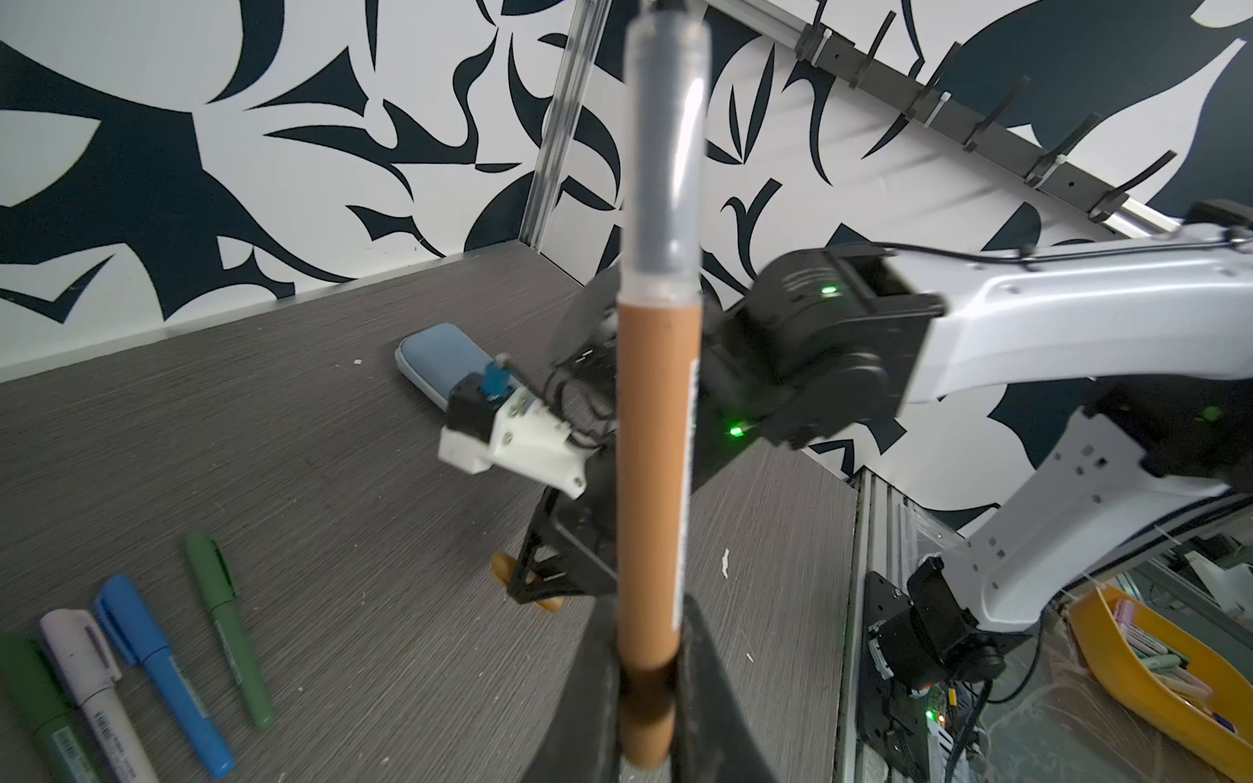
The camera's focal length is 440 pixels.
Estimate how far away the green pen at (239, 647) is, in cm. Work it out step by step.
True size ≈ 13.5 cm
Edge pixels: (196, 532), (269, 726)
Size in pixels = sqrt((269 - 196)^2 + (726 - 532)^2) = 207 px
Distance = focal length * true size / size in pixels = 440 * 13.5 / 207 = 28.7 cm
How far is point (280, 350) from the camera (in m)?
0.451
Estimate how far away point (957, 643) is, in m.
0.412
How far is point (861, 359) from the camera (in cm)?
18.5
